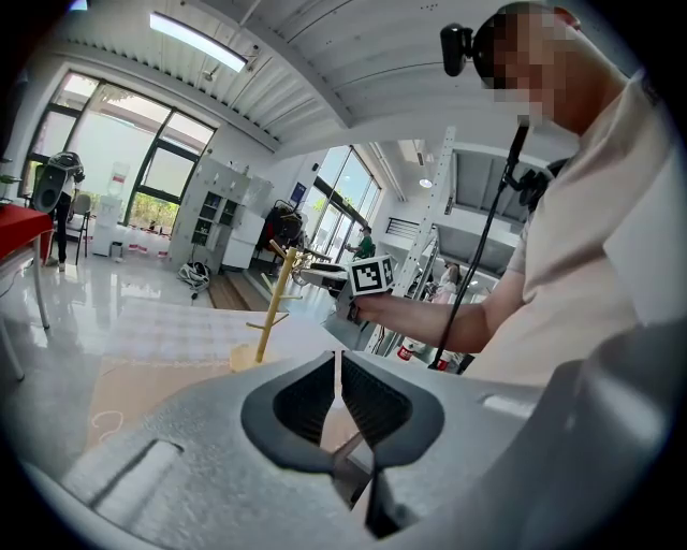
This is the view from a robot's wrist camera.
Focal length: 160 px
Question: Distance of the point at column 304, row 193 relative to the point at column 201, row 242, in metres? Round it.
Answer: 2.6

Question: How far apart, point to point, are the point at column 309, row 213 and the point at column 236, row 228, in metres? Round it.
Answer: 2.4

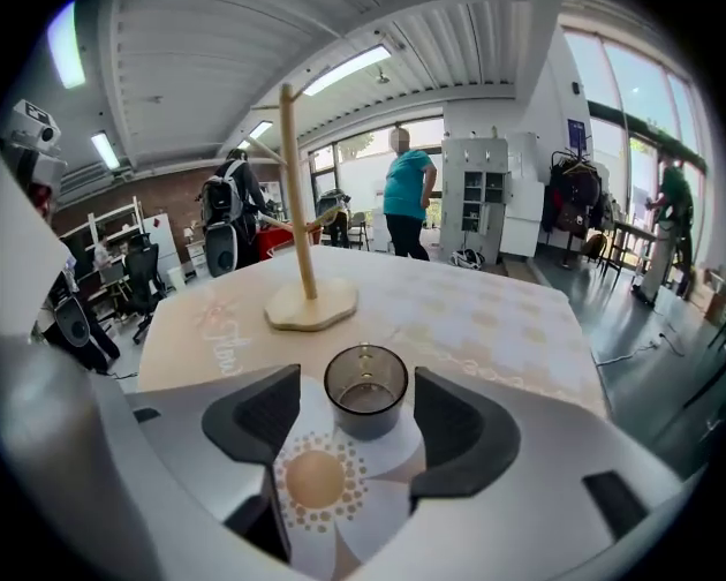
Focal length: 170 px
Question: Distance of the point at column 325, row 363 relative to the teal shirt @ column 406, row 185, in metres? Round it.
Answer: 1.8

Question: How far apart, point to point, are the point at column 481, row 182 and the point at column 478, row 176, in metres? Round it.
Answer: 0.1

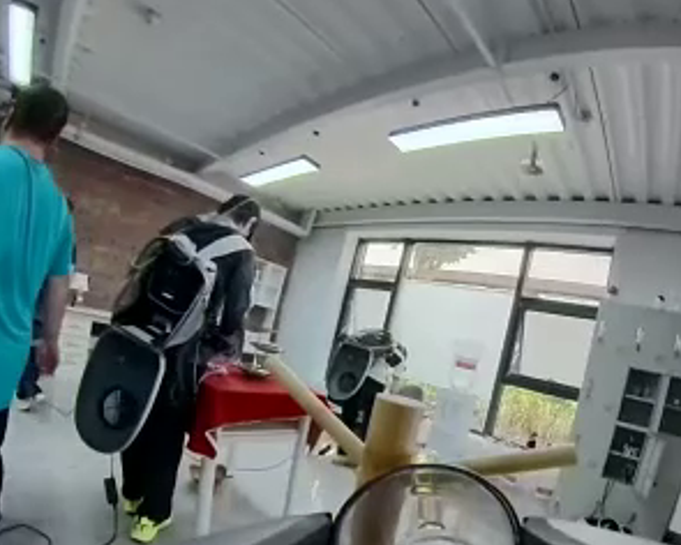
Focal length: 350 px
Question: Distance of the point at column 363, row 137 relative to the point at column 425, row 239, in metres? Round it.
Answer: 1.7

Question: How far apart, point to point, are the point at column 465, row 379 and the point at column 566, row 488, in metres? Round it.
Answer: 1.4

